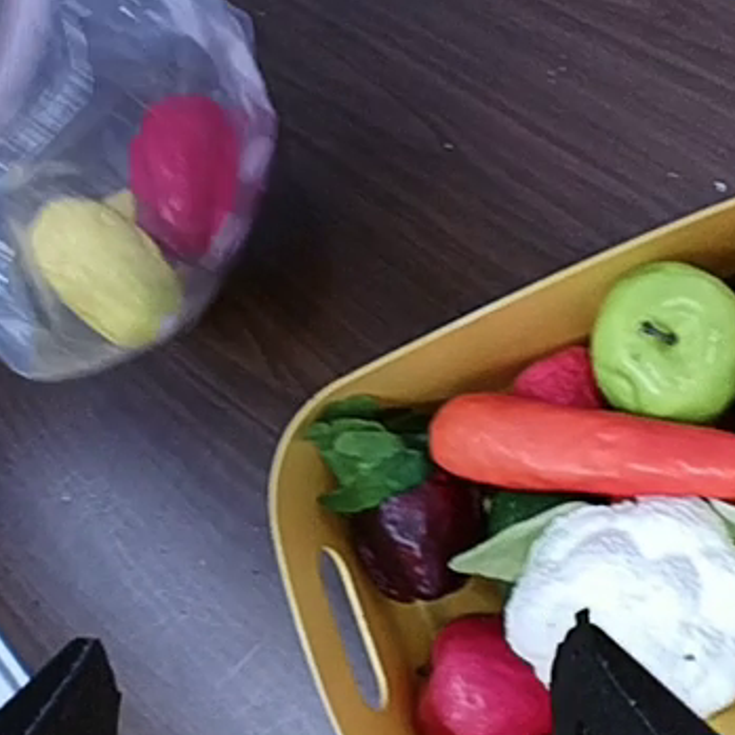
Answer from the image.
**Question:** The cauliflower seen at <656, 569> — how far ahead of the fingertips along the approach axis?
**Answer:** 106mm

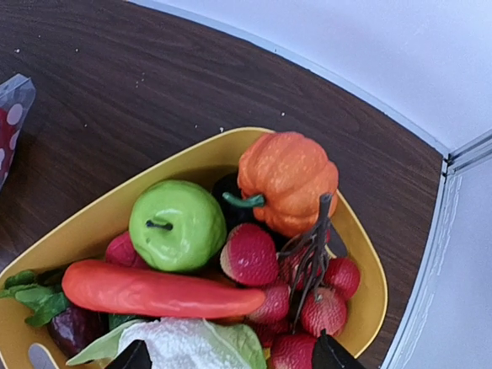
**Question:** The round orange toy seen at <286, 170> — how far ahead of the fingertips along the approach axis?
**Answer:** 108mm

